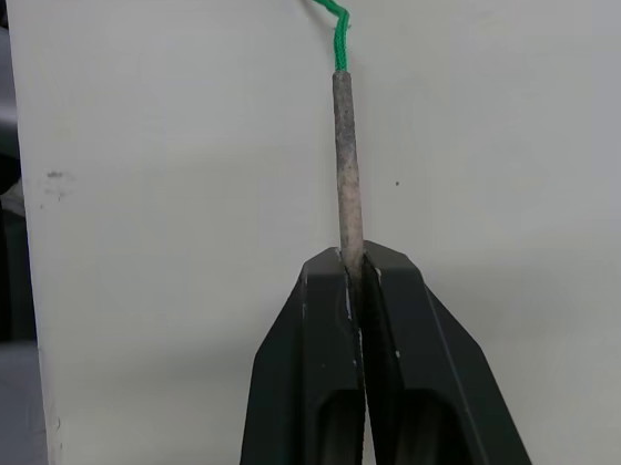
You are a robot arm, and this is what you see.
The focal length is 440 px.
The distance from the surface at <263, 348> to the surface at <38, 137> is 9.9 cm.
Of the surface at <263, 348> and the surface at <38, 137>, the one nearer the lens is the surface at <263, 348>.
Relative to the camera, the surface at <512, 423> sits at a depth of 5.9 cm.
